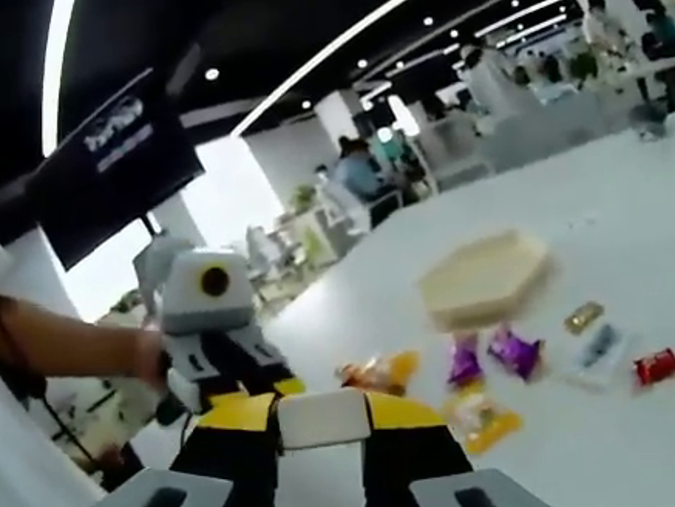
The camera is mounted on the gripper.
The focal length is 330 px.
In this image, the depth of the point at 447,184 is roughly 2.15m.
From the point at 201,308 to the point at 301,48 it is 4.78m.
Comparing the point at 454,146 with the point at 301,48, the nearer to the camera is the point at 454,146.
